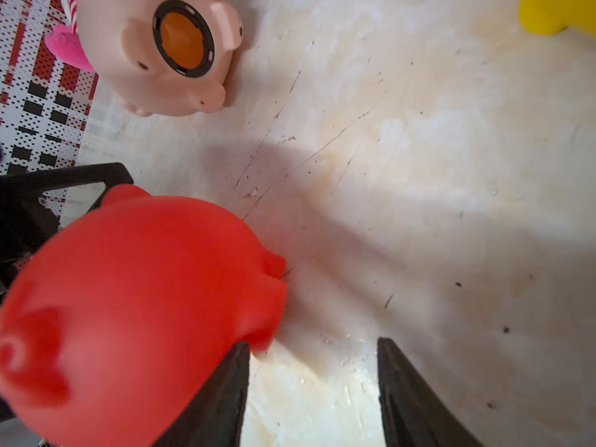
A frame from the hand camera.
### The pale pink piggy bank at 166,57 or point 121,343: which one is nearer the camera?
point 121,343

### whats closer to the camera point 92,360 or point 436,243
point 92,360

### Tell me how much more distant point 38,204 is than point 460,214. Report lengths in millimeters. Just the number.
52

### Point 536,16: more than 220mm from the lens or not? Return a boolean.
False

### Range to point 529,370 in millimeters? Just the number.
94

